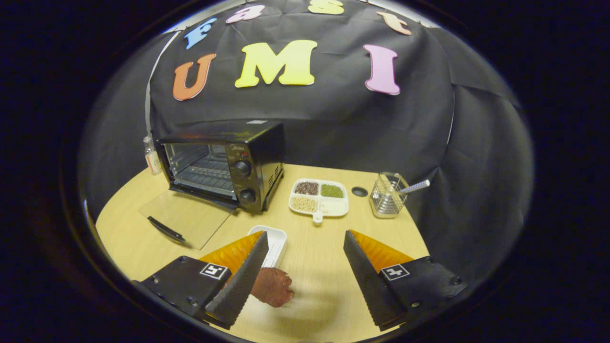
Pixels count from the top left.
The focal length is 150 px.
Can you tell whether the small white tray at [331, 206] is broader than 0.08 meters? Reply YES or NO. YES
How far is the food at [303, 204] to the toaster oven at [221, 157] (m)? around 0.390 meters
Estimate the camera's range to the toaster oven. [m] around 0.523 meters
